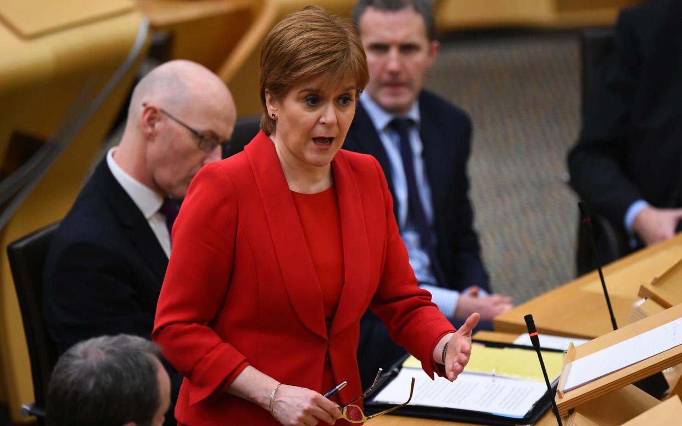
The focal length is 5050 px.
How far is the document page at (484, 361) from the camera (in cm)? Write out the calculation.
Edges: (409, 356), (561, 372)
Real size parallel to the image plane ~ 23.4 cm
Apparent size = sqrt((561 - 409)**2 + (372 - 356)**2) = 153 px
Depth = focal length * real size / apparent size = 5050 * 23.4 / 153 = 772.4 cm
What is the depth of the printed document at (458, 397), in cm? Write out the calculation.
Edges: (379, 392), (548, 404)
Real size parallel to the image plane ~ 25.7 cm
Apparent size = sqrt((548 - 379)**2 + (404 - 392)**2) = 169 px
Depth = focal length * real size / apparent size = 5050 * 25.7 / 169 = 768.0 cm
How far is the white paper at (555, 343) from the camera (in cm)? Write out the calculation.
Edges: (518, 337), (582, 344)
Real size parallel to the image plane ~ 10.0 cm
Apparent size = sqrt((582 - 518)**2 + (344 - 337)**2) = 64 px
Depth = focal length * real size / apparent size = 5050 * 10.0 / 64 = 789.1 cm
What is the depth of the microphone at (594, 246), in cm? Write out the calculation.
Edges: (581, 201), (612, 329)
Real size parallel to the image plane ~ 19.9 cm
Apparent size = sqrt((612 - 581)**2 + (329 - 201)**2) = 132 px
Depth = focal length * real size / apparent size = 5050 * 19.9 / 132 = 761.3 cm
